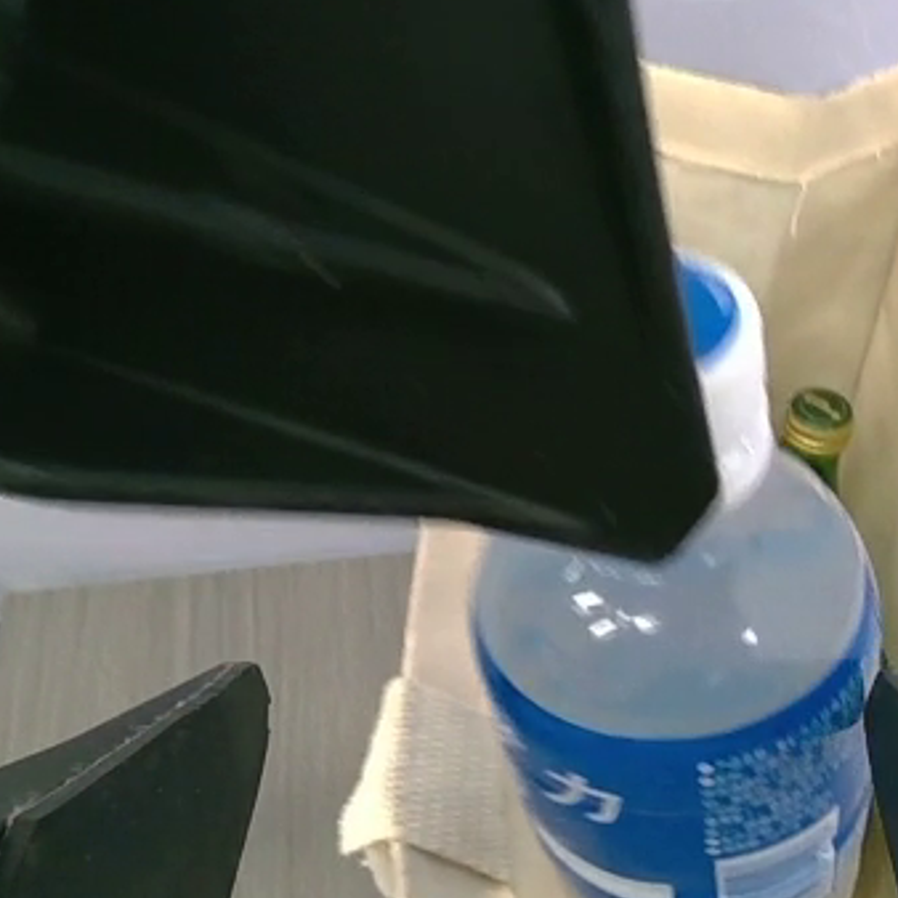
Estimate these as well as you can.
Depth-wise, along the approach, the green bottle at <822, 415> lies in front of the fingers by 23.7 cm.
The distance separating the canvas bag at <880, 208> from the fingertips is 31.5 cm.
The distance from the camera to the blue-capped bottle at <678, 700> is 13.4 cm.
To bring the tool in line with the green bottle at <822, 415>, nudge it right.
